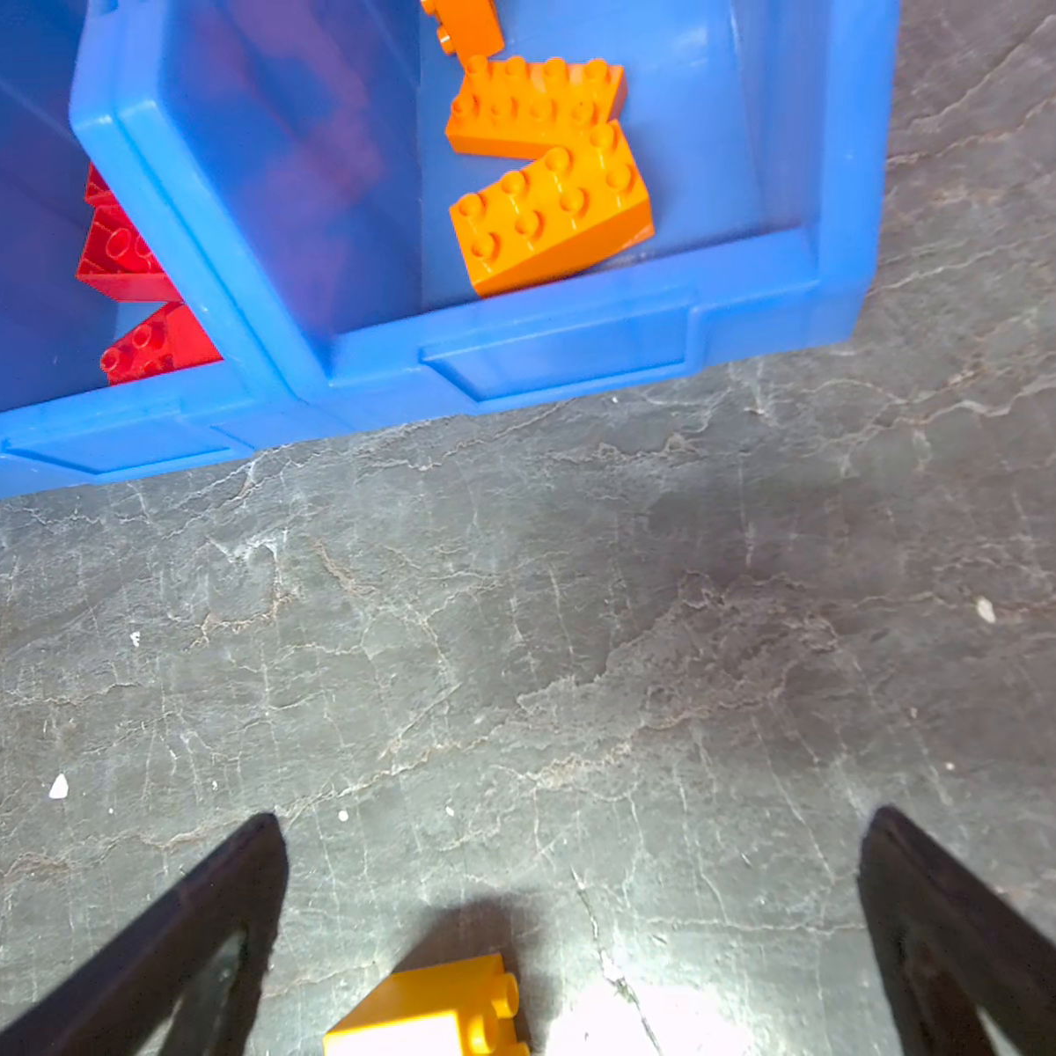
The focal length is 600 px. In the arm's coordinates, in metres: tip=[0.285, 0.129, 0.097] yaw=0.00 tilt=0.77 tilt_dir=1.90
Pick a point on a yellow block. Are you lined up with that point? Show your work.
Yellow block: pixel (425, 1010)
Going straight down, the gripper lands at: (648, 769)
Error right in the picture: about -0.054 m
Error up in the picture: about -0.053 m
Picture right, in the arm's axes = (cos(yaw), sin(yaw)) = (cos(0.00), sin(0.00)) = (1.000, 0.000)
Picture up, in the arm's axes = (-sin(yaw), cos(yaw)) = (0.000, 1.000)
Move = error right * picture right + error up * picture up = -0.054 * (1.000, 0.000) + (-0.053) * (0.000, 1.000) = (-0.054, -0.053) m
Target = tip + move = (0.285, 0.129) + (-0.054, -0.053) = (0.231, 0.076) m
Length of the move = sqrt((-0.054)^2 + (-0.053)^2) = 0.076 m
Lined up (within 0.02 m)? 0.076 >= 0.02, so no
